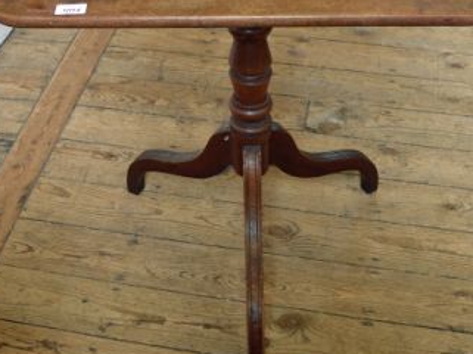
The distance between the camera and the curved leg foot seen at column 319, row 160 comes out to 1.91 meters.
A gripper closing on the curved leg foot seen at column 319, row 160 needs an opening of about 0.05 meters.
